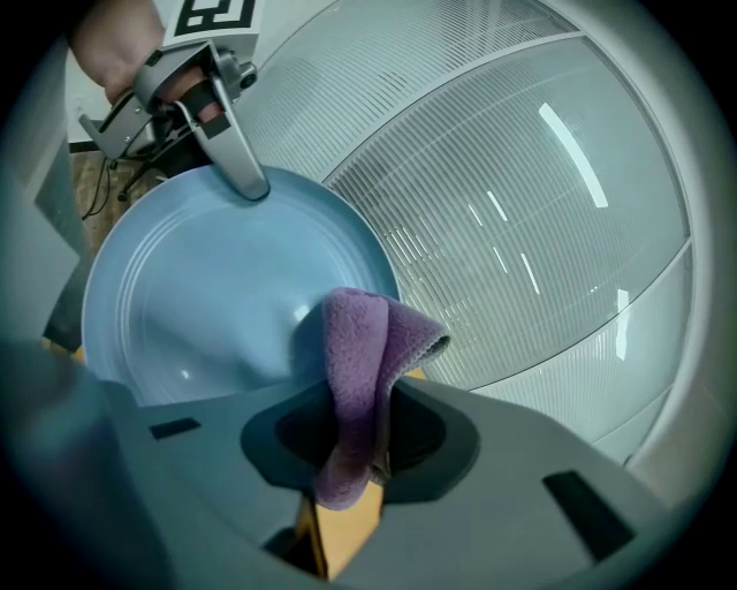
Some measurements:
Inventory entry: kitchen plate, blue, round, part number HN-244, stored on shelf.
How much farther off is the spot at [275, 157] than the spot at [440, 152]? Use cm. 22.7 centimeters
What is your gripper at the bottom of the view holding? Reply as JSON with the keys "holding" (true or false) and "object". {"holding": true, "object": "purple cloth"}
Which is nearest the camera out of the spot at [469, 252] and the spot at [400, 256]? the spot at [469, 252]
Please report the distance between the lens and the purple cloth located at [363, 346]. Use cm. 7.5 centimeters
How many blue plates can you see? There is one blue plate.
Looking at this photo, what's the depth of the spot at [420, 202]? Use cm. 53.8 centimeters
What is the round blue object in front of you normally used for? Serving or holding food
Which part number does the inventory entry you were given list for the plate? The part number listed for the plate is HN-244.
